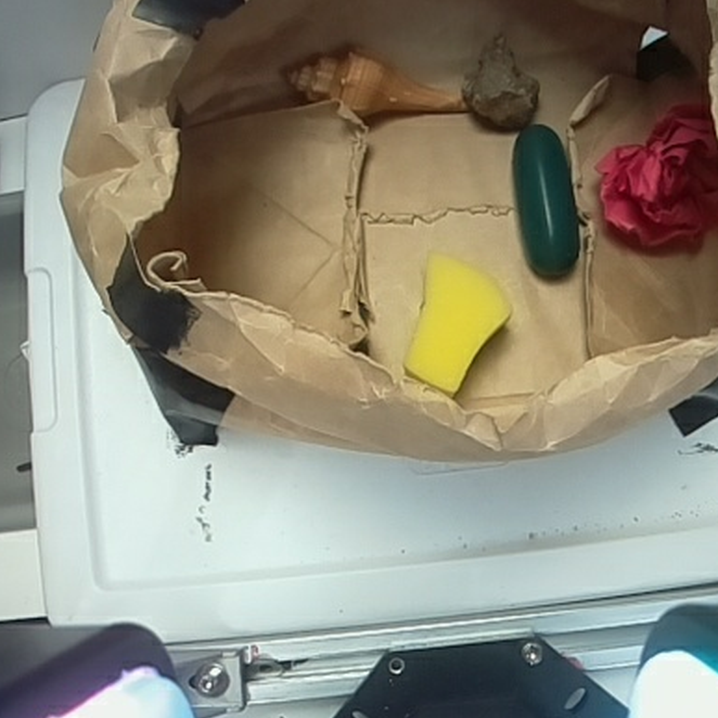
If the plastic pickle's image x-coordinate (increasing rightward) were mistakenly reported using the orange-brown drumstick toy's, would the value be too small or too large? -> too small
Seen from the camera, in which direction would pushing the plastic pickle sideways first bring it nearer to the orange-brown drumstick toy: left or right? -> left
